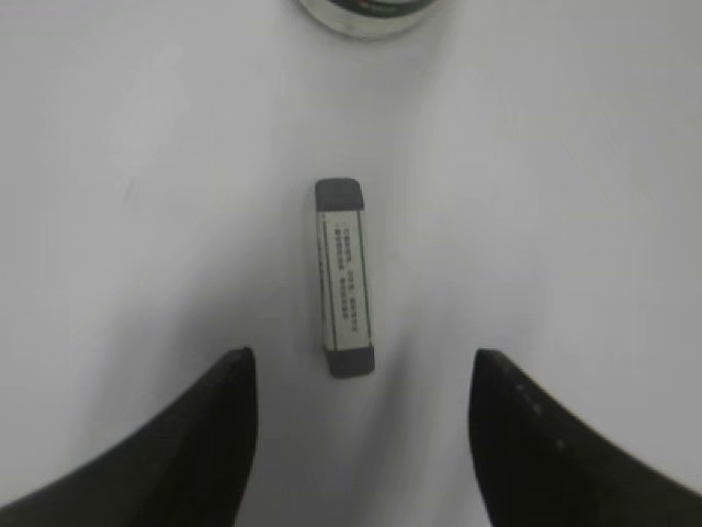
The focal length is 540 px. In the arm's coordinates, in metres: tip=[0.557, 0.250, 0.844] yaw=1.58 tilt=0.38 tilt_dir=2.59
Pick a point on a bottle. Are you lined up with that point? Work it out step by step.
Bottle: at (362, 19)
Spot straight below the gripper: (322, 334)
Offset right in the image ≈ 0.011 m
Offset up in the image ≈ 0.100 m
Image right, in the arm's axes = (cos(yaw), sin(yaw)) = (cos(1.58), sin(1.58)) = (-0.009, 1.000)
Image up, in the arm's axes = (-sin(yaw), cos(yaw)) = (-1.000, -0.009)
Move = offset right × image right + offset up × image up = 0.011 × (-0.009, 1.000) + 0.100 × (-1.000, -0.009) = (-0.100, 0.010) m
Target = tip + move = (0.557, 0.250) + (-0.100, 0.010) = (0.457, 0.260) m
Length of the move = √((-0.100)² + 0.010²) = 0.100 m
Lined up (within 0.02 m)? 0.100 ≥ 0.02, so no
